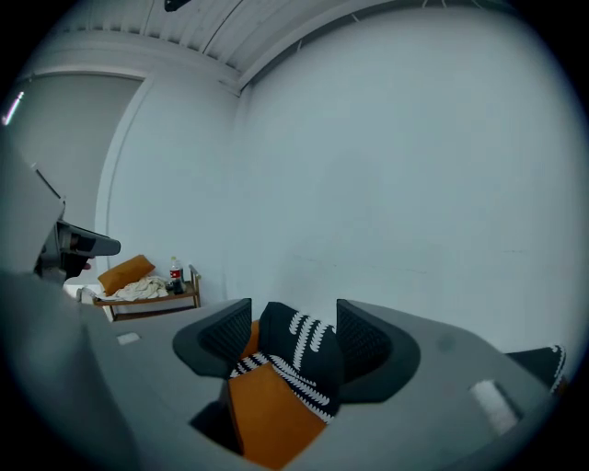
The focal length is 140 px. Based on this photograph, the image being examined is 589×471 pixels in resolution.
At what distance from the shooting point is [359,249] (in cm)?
49.4

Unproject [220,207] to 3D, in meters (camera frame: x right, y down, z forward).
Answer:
(-0.641, -0.236, 1.133)

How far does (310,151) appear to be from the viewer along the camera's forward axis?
644 millimetres

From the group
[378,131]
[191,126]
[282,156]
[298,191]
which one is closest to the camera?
[378,131]

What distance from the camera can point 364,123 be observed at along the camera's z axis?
0.461m

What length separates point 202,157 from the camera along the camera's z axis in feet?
3.227

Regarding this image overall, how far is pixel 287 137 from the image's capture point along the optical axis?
0.750 meters

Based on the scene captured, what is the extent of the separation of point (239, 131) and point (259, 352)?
1728mm

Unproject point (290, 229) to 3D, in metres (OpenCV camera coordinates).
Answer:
(-0.015, -0.024, 0.716)

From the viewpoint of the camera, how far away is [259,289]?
34.02 inches

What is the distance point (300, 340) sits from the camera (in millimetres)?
546

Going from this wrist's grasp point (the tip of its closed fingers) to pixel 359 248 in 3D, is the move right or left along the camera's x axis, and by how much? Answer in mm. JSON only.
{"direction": "right", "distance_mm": 257}

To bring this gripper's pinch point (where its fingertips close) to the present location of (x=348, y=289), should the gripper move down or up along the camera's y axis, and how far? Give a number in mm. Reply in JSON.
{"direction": "down", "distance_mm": 167}

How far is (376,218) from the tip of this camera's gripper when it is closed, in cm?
47.7

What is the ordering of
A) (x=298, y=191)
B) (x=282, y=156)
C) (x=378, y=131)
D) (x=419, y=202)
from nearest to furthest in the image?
1. (x=419, y=202)
2. (x=378, y=131)
3. (x=298, y=191)
4. (x=282, y=156)

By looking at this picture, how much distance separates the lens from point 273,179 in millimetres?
812

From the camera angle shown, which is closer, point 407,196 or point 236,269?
point 407,196

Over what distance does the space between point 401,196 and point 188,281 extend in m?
1.418

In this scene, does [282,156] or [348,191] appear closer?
[348,191]

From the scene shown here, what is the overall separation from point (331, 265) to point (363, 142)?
532 millimetres

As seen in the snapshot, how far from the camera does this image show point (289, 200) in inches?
28.59

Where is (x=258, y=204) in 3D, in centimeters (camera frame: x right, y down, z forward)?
(-23.3, -19.7, 89.7)

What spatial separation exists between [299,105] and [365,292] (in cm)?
108.9

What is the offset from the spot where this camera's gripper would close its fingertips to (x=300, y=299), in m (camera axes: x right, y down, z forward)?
(0.043, 0.274, 0.552)

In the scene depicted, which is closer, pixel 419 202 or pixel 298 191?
pixel 419 202

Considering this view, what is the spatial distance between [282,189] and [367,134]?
19.78 inches

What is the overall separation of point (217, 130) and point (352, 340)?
1620 millimetres
